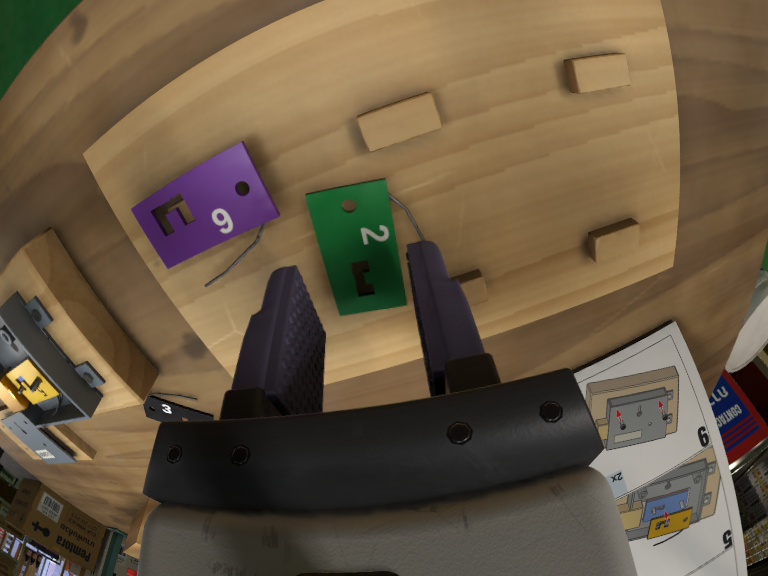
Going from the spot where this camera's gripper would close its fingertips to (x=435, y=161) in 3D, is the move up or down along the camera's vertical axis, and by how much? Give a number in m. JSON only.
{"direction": "up", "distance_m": 0.051}

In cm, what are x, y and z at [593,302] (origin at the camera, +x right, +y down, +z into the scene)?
(12.4, 0.9, 18.4)

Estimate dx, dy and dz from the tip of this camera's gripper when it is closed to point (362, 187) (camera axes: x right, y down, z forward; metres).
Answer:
(0.000, -0.041, 0.000)

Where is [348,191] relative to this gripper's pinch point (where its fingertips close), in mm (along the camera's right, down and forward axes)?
(-5, -39, 1)

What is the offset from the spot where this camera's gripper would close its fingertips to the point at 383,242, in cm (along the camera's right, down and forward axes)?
(0.8, -2.1, 1.3)

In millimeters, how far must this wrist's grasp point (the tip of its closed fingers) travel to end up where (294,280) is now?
28

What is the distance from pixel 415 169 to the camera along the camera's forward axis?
5.14 inches

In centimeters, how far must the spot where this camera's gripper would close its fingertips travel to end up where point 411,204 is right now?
4.1

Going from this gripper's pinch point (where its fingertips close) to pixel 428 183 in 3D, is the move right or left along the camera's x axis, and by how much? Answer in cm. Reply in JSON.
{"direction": "right", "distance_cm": 2.6}

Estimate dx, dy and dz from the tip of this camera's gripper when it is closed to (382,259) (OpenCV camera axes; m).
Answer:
(0.008, -0.014, 0.018)

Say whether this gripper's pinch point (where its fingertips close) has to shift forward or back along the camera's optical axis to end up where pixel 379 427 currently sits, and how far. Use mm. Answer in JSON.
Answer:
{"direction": "back", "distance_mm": 68}

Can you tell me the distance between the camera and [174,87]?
0.105m

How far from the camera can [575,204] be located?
140 mm

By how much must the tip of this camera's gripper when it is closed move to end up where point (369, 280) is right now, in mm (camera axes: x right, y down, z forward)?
(2, -5, 23)

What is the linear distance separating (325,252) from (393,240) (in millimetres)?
29

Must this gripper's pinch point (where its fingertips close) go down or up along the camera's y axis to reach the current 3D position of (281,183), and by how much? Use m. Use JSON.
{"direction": "up", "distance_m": 0.043}

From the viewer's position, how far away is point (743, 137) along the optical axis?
12.3cm

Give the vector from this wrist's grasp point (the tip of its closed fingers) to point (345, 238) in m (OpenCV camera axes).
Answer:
(-0.007, -0.022, 0.012)

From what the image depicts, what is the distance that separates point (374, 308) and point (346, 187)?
0.192 feet

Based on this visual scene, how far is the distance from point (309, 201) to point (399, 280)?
0.052 meters
